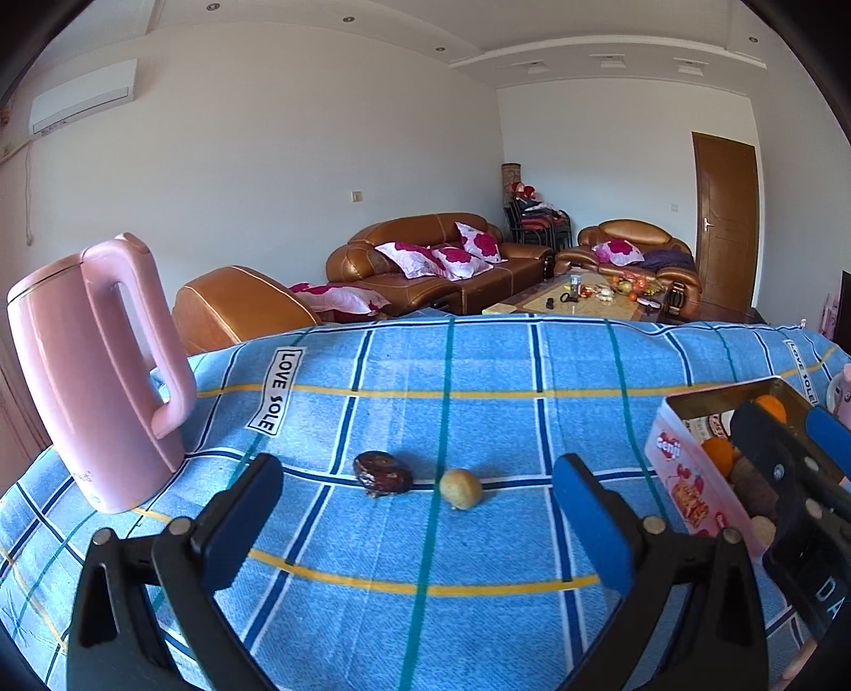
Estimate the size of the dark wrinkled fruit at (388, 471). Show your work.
True span: about 3.5 cm
Edges: (355, 476), (409, 469)
Apparent span = sqrt((409 - 355)^2 + (476 - 469)^2) = 54 px
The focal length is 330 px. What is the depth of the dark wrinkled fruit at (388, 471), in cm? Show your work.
Distance from the camera = focal length * true span / apparent span = 330 * 3.5 / 54 = 21.4 cm
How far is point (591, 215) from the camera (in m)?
3.30
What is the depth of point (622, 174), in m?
2.82
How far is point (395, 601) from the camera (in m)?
0.14
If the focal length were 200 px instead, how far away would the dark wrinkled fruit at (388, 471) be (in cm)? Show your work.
Distance from the camera = focal length * true span / apparent span = 200 * 3.5 / 54 = 13.0 cm
